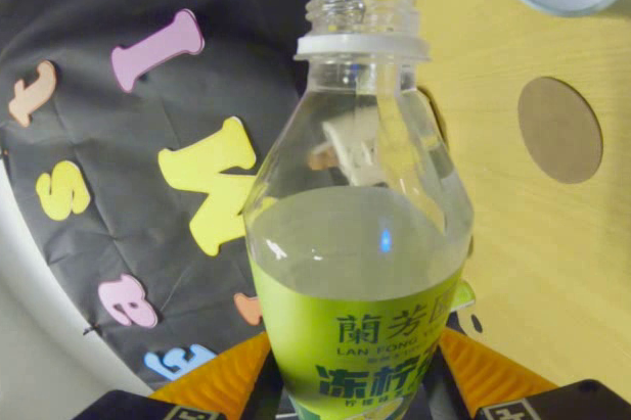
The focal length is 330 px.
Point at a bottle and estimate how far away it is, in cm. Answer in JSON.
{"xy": [356, 205], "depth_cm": 7.2}
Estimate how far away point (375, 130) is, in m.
0.076
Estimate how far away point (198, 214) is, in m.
0.811
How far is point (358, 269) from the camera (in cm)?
7.0
